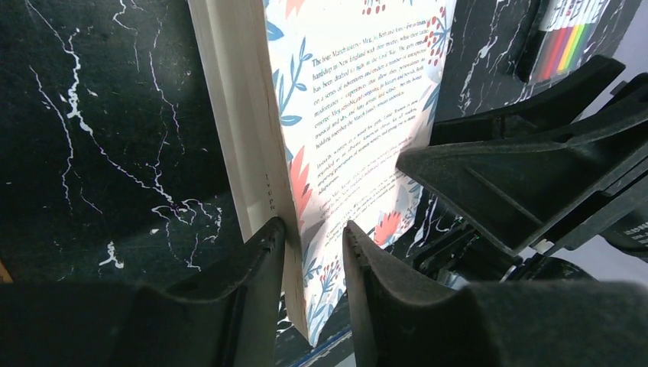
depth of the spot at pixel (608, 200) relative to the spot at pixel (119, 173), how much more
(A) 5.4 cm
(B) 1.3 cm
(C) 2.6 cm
C
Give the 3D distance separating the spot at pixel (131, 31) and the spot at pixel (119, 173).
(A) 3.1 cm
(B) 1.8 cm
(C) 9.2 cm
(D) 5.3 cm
D
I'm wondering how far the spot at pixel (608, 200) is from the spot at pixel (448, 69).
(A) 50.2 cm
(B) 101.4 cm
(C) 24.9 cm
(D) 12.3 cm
D
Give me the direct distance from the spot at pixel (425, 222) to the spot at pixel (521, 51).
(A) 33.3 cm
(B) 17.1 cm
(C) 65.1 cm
B
